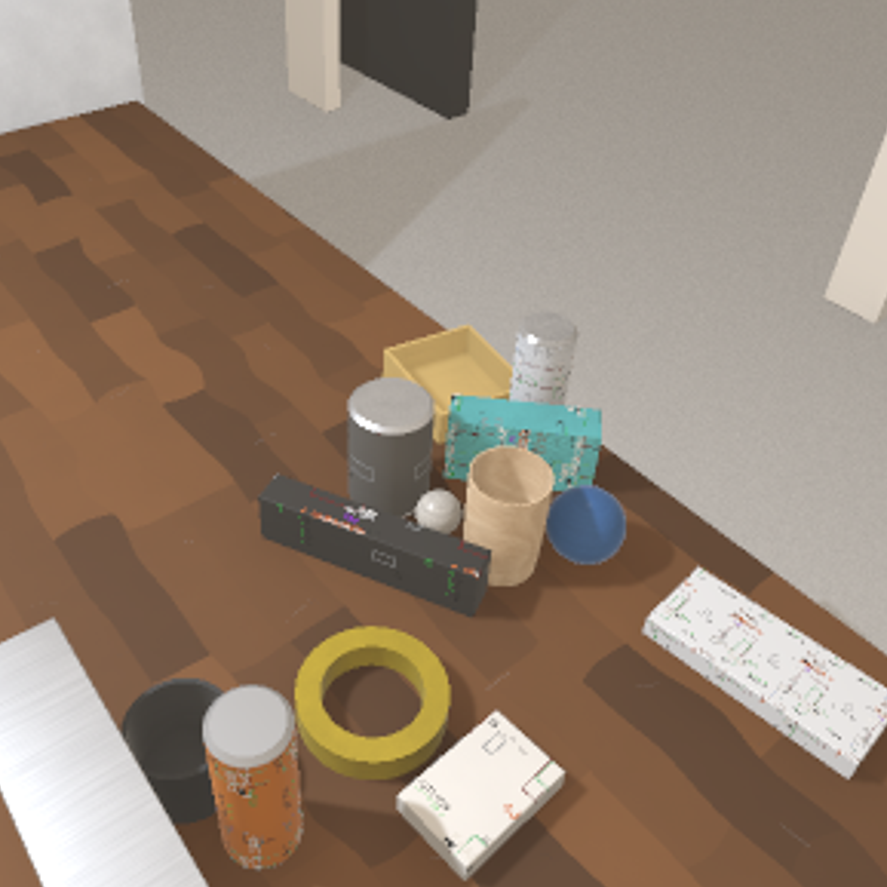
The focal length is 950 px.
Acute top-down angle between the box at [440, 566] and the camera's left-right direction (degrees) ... 22
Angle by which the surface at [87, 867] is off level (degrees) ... 0
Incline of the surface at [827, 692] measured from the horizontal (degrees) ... 0
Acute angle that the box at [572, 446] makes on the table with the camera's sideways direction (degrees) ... 5
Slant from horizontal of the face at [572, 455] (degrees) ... 90
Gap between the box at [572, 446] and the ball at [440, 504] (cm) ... 4.4
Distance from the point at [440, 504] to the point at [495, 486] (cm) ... 5.0
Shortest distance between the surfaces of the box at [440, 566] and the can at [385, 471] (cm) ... 3.1
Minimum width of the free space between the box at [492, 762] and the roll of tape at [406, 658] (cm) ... 1.2
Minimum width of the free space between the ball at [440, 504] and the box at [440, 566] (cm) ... 2.8
